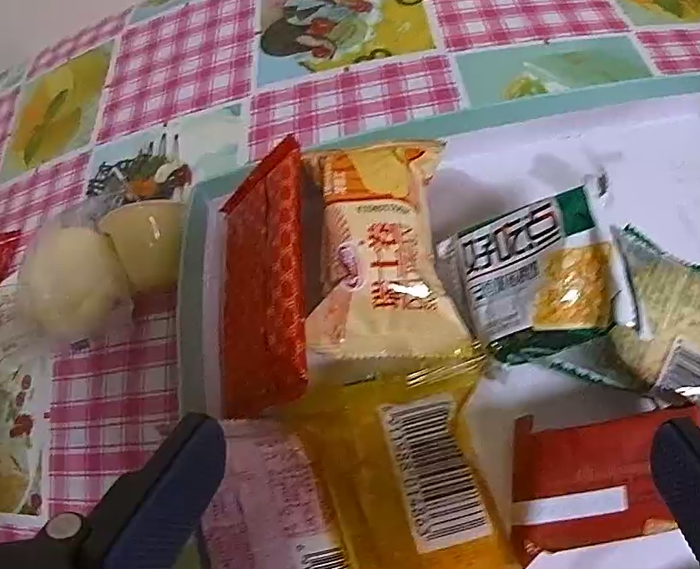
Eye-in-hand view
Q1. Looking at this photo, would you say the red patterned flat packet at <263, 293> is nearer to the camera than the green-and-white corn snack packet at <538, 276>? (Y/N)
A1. N.

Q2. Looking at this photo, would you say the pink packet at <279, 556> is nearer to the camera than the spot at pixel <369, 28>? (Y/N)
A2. Y.

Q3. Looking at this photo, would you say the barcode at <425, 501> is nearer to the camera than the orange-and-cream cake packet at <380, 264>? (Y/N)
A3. Y.

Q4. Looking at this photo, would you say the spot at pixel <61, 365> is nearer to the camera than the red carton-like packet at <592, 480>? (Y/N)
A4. N.

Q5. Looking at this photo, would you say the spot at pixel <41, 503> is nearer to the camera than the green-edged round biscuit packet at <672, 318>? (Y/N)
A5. N.

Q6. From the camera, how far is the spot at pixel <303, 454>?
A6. 6.8 in.

